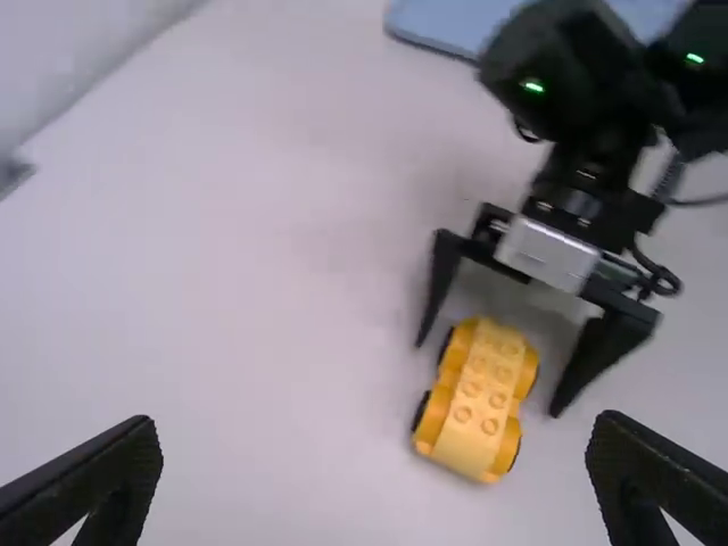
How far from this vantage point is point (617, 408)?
299 millimetres

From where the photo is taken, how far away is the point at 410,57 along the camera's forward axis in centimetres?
48.4

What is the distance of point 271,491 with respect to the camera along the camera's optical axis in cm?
25.3

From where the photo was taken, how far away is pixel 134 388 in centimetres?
27.6

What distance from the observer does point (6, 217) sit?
333 millimetres

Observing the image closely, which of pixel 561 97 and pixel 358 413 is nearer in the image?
pixel 561 97

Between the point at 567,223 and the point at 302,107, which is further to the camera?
the point at 302,107

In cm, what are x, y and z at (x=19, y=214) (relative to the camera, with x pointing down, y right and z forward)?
(-4.8, -27.1, 33.6)

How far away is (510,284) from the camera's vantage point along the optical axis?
0.342 metres

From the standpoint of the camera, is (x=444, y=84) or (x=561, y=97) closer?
(x=561, y=97)

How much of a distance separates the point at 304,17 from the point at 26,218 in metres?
0.359

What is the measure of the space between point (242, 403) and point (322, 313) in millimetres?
80

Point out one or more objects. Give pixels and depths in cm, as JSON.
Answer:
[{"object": "car", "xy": [474, 393], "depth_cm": 25.4}]

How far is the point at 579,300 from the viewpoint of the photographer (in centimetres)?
34.1

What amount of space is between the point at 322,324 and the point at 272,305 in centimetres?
3.9

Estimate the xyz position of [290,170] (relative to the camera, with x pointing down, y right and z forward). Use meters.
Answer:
(-0.093, -0.072, 0.383)

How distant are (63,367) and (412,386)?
223 mm

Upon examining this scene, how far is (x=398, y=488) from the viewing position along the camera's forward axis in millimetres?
260
